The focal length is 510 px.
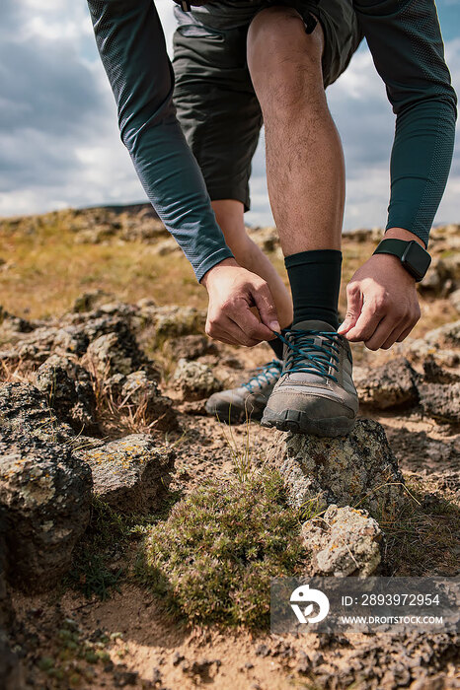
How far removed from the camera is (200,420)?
8.86ft

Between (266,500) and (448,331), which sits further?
(448,331)

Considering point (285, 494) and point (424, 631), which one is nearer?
point (424, 631)

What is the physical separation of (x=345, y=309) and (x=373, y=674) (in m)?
4.53

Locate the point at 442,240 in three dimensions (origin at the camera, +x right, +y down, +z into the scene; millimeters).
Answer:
(4307, -2128, 10367)

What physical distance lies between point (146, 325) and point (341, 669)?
337 cm

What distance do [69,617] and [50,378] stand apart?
47.5 inches

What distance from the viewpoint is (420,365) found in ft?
12.1

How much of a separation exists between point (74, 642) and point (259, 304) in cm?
104

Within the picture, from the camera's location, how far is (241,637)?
1.32 m

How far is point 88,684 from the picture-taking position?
45.1 inches

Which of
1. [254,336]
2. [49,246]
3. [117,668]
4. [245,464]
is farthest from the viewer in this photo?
[49,246]

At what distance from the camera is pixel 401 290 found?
1.55m

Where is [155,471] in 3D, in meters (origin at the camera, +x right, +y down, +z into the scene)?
(-0.27, 0.46, 1.87)

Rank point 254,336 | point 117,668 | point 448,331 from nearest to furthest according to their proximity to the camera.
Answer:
1. point 117,668
2. point 254,336
3. point 448,331

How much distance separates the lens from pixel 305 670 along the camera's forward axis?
121cm

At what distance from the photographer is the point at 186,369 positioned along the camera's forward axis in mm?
3014

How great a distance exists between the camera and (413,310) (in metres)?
1.55

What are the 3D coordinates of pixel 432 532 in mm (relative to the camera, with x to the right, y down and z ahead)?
(672, 623, 1695)

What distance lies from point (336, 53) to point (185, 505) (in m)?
1.89

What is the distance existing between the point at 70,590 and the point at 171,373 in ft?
6.54

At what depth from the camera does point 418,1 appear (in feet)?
5.67
